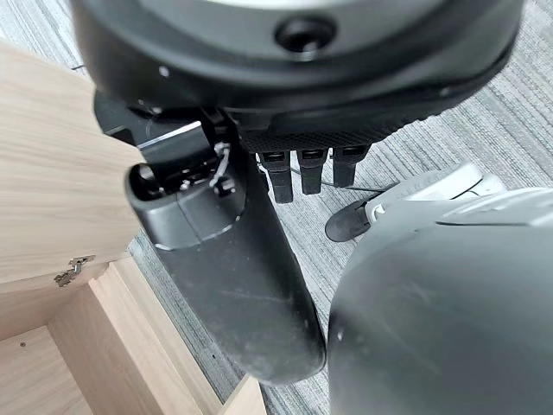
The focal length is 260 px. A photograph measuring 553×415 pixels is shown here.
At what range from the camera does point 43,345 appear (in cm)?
67.4

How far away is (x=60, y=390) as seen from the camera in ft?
2.094

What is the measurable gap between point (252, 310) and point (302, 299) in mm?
18

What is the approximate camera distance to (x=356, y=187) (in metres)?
0.577

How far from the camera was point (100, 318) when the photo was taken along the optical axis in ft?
2.073

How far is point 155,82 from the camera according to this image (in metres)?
0.045

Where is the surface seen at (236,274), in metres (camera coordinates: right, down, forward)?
(-0.010, 0.015, 0.065)

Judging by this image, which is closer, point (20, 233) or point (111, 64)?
point (111, 64)

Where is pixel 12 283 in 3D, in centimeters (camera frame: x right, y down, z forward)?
(-45.8, 11.8, 45.1)

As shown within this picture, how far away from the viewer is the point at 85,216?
1.540 ft

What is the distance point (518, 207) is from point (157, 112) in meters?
0.149

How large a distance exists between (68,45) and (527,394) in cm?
120.4

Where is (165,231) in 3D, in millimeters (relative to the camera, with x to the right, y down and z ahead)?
(-24, 3, 56)

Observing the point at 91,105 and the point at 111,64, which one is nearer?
the point at 111,64

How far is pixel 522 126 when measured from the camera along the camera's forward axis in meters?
0.487

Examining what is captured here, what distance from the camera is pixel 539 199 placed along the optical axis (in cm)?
11.8

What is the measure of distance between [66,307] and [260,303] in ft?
2.631

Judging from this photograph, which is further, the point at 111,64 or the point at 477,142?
the point at 477,142

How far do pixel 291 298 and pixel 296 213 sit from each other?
54.9 cm

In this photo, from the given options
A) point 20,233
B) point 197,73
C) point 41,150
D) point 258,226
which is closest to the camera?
point 197,73

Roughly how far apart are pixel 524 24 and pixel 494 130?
0.203 meters

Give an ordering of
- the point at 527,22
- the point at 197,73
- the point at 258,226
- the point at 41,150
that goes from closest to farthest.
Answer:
the point at 197,73 < the point at 258,226 < the point at 41,150 < the point at 527,22

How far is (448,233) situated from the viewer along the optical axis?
4.26 inches
